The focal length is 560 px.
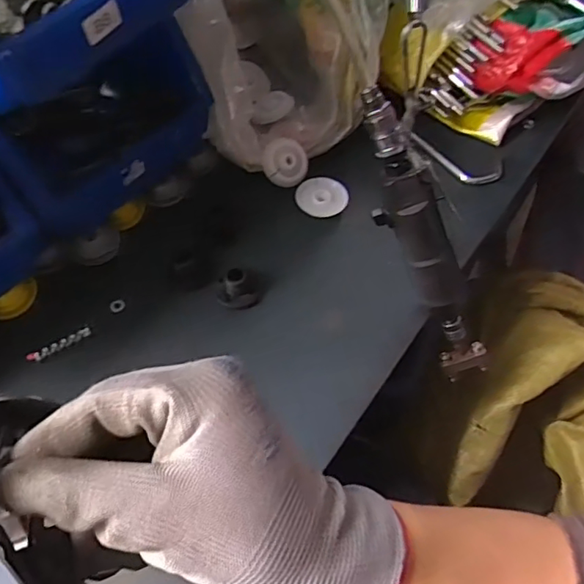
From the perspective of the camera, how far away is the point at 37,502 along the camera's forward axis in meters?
0.184

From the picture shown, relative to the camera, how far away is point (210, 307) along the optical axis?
491 millimetres

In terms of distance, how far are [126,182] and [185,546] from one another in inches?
15.00

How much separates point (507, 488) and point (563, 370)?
206mm

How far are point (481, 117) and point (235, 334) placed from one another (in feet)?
1.205

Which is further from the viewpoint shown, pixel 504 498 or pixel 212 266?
pixel 504 498

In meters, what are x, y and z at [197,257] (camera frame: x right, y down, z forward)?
(-0.086, -0.031, 0.506)

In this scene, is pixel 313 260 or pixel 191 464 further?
pixel 313 260

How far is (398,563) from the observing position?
22.1cm

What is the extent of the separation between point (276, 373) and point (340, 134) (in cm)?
25.8

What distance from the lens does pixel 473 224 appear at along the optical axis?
1.937ft

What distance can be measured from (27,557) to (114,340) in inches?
11.80

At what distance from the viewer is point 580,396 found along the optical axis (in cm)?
70.4

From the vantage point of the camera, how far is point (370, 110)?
0.391 metres

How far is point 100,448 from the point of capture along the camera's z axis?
199mm

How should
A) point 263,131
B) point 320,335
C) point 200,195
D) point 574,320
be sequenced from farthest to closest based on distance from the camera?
point 574,320 > point 263,131 > point 200,195 > point 320,335

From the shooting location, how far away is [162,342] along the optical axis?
48.4cm

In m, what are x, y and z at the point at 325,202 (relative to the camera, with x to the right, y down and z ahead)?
(0.033, -0.089, 0.553)

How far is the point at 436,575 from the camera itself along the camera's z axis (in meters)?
0.237

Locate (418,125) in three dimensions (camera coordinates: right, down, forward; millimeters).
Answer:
(141, -185, 619)

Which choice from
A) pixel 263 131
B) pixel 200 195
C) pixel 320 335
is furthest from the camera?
pixel 263 131

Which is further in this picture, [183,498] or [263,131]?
[263,131]

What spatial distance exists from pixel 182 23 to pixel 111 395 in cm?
41.2
